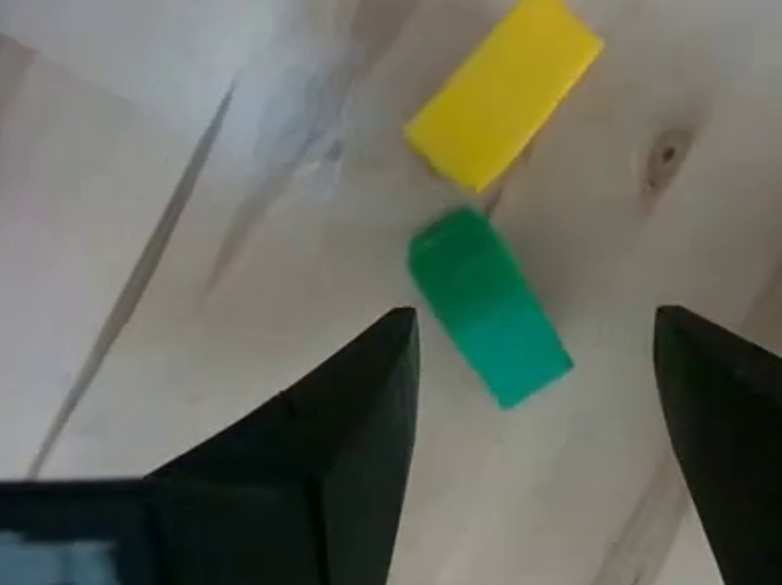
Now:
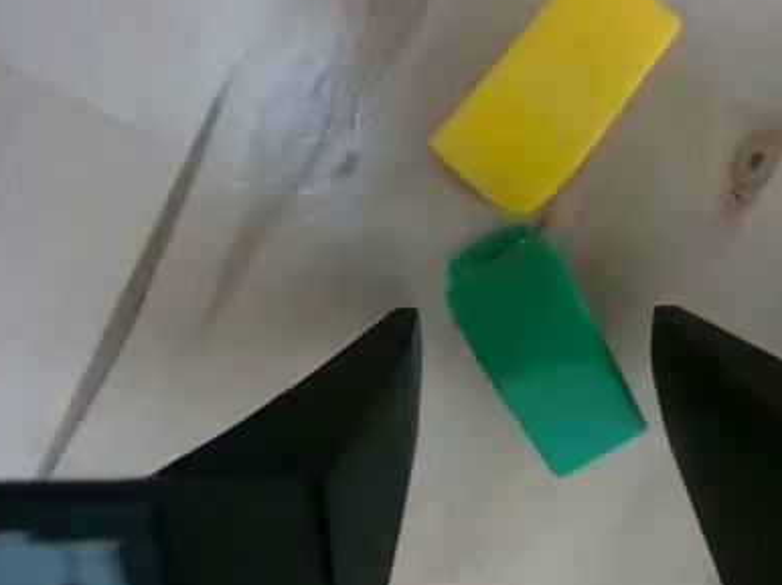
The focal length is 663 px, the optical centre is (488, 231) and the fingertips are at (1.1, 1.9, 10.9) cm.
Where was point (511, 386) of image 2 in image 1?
[463, 335]
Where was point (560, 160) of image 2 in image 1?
[504, 151]
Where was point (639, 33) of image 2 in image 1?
[568, 53]
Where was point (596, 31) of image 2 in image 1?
[535, 49]
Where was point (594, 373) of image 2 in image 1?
[531, 320]
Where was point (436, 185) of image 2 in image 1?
[407, 165]
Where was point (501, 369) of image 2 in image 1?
[455, 321]
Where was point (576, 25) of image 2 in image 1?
[519, 45]
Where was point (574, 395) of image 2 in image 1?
[514, 341]
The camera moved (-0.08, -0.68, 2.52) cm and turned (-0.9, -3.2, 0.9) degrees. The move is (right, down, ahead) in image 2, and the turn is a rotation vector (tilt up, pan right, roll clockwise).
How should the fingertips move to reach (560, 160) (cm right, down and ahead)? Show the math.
In image 1: (504, 151)
Lens distortion: small
Corrected for the turn = (504, 151) rotated by (0.9, 3.2, -0.9) degrees = (540, 140)
Parallax in x = 540 - 560 = -20 px
Pixels from centre = 540 - 488 = 52 px
Depth = (focal length * move right - pixels from centre * move ahead) / parallax = (663 * (-0.08) - 52 * 2.52) / (-20) = (-53.04 - 131.04) / (-20) = -184.08 / (-20) = 9.2 cm
Right of the camera = (x - centre x) * depth / focal length = (560 - 488) * 9.2 / 663 = 1.0 cm
Down from the camera = (y - centre y) * depth / focal length = (160 - 231) * 9.2 / 663 = -1.0 cm
From the fingertips = (right, down, depth) - fingertips = (1.0, -1.0, 9.2) - (1.1, 1.9, 10.9) = (-0.1, -2.9, -1.7) cm
Would the fingertips close on that exact spot? no
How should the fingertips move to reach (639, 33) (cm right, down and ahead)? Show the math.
In image 1: (568, 53)
Lens distortion: small
Corrected for the turn = (568, 53) rotated by (0.9, 3.2, -0.9) degrees = (603, 39)
Parallax in x = 603 - 639 = -36 px
Pixels from centre = 603 - 488 = 115 px
Depth = (focal length * move right - pixels from centre * move ahead) / parallax = (663 * (-0.08) - 115 * 2.52) / (-36) = (-53.04 - 289.8) / (-36) = -342.84 / (-36) = 9.5 cm
Right of the camera = (x - centre x) * depth / focal length = (639 - 488) * 9.5 / 663 = 2.2 cm
Down from the camera = (y - centre y) * depth / focal length = (33 - 231) * 9.5 / 663 = -2.8 cm
From the fingertips = (right, down, depth) - fingertips = (2.2, -2.8, 9.5) - (1.1, 1.9, 10.9) = (1.1, -4.7, -1.4) cm
Would the fingertips close on that exact spot? no
